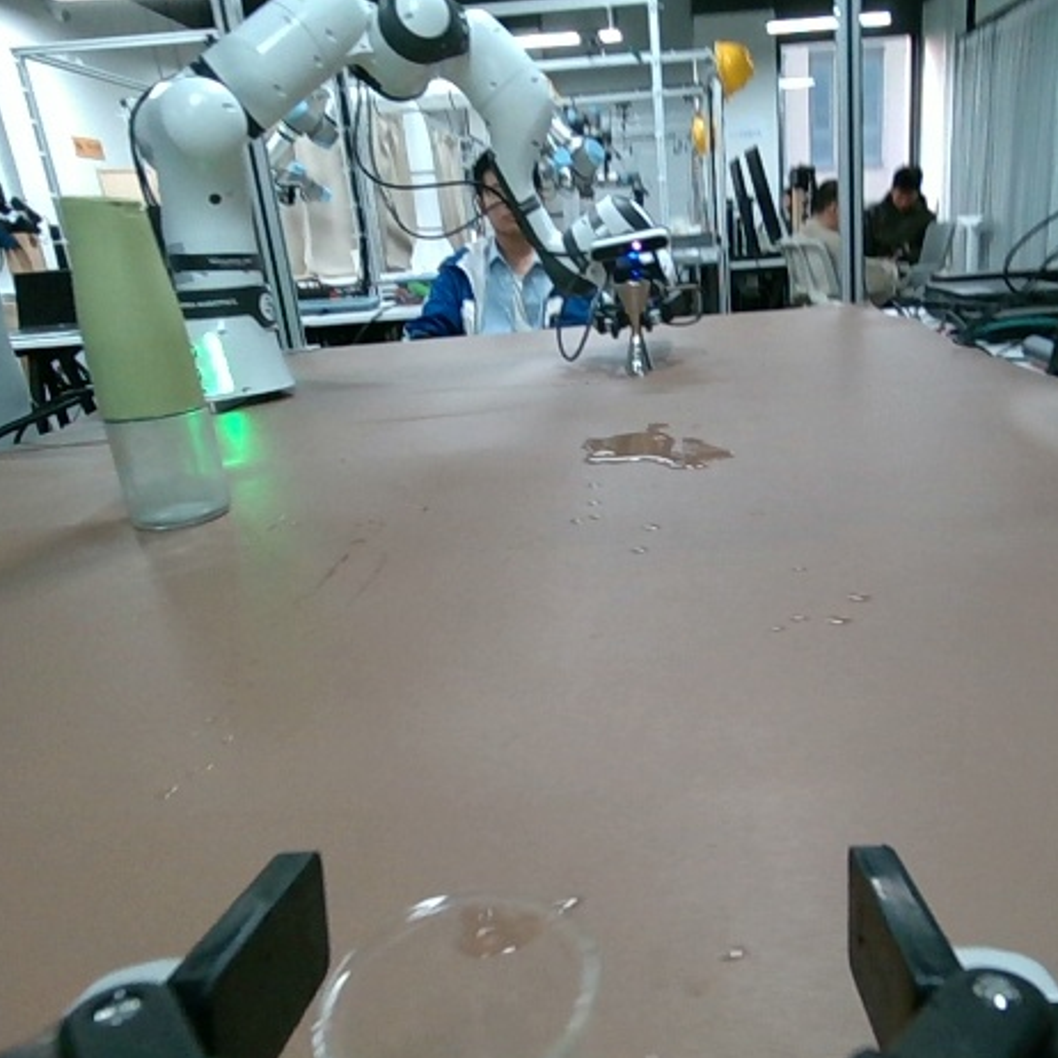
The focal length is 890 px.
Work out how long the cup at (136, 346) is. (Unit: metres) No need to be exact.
0.23 m
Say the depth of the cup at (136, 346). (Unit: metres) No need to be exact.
0.61 m
